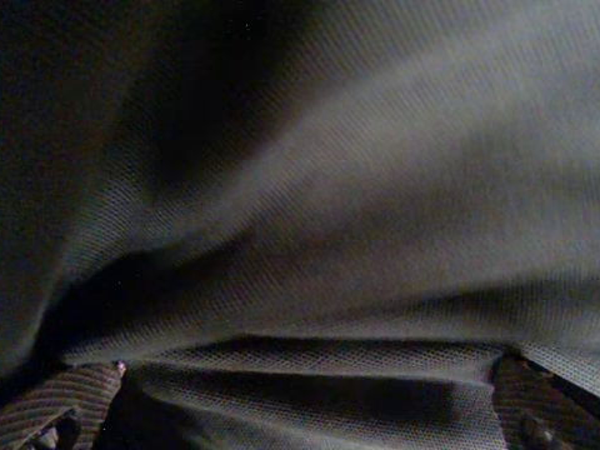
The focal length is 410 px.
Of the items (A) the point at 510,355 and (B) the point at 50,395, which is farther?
(A) the point at 510,355

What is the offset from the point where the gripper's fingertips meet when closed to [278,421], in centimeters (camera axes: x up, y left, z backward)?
(-1.4, 0.5, -0.3)

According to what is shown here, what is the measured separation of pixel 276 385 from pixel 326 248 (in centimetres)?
3.7

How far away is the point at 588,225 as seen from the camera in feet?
0.30

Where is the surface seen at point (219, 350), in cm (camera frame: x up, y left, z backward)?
(-2.8, 1.8, -9.2)

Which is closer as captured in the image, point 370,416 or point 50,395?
point 50,395

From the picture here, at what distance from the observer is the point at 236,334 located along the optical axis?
0.298ft

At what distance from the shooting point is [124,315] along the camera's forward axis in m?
0.09

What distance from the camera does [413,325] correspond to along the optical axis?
96 mm

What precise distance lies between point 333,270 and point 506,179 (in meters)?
0.04

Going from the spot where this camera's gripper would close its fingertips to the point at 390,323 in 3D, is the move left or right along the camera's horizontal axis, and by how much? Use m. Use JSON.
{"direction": "right", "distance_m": 0.021}

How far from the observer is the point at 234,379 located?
97mm

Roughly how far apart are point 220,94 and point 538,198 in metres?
0.07

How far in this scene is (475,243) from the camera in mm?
90

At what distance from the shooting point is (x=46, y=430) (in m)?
0.07

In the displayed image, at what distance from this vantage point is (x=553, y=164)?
85 millimetres

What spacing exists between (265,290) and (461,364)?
51 mm

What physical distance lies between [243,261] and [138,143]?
31mm

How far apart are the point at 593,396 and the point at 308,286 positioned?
0.06 m

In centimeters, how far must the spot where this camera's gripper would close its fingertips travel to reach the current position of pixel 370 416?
2.3

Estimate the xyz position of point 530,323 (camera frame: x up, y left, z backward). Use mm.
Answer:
(-24, -56, -98)

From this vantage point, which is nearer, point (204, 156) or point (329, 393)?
point (204, 156)

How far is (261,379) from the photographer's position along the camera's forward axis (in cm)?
9.7

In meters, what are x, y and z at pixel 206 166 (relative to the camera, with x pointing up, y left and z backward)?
(0.011, 0.018, -0.077)
